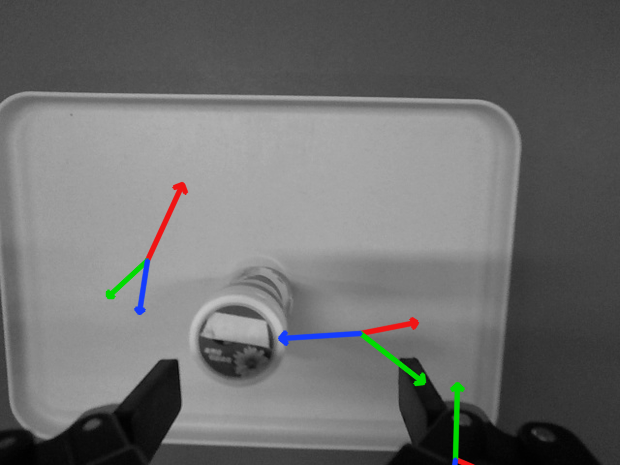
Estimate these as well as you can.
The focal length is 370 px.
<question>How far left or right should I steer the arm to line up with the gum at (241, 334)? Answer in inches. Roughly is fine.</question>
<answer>It's 1 inch to the left.</answer>
